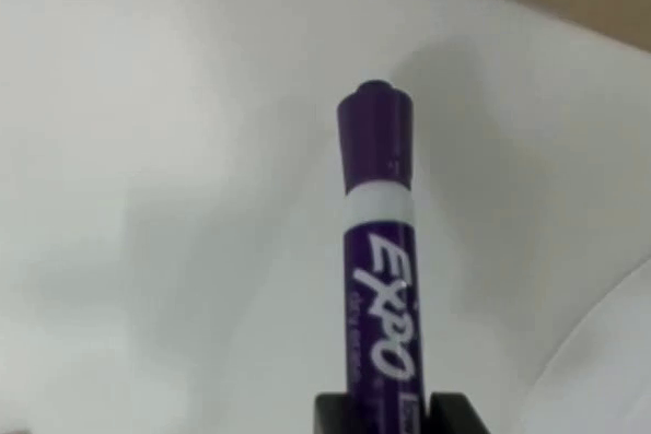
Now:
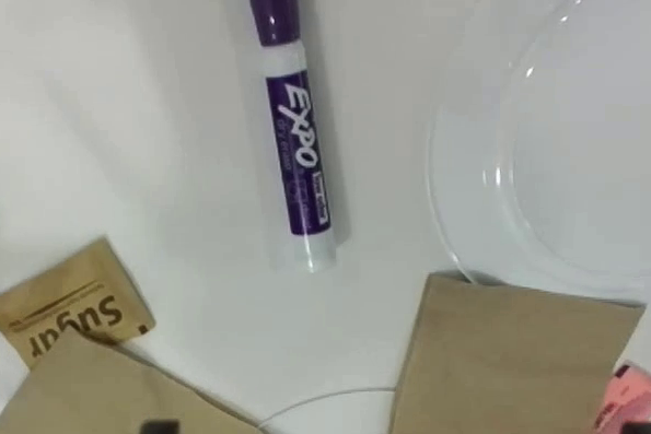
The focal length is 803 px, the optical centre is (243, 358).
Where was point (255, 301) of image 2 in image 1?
out of view
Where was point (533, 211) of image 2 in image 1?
out of view
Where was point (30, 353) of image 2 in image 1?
out of view
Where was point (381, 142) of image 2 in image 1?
hidden
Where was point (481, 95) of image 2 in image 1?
[595, 401]
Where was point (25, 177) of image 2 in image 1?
out of view
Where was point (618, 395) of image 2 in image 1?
out of view
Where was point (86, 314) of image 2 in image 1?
out of view
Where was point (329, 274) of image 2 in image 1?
out of view
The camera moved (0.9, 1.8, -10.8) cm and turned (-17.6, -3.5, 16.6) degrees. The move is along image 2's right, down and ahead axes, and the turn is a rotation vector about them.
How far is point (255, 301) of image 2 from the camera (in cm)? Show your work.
Same point in image 1: out of view, so can't triangulate
Estimated depth ≈ 35.9 cm
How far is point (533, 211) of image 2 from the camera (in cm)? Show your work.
Same point in image 1: out of view, so can't triangulate
Estimated depth ≈ 34.7 cm
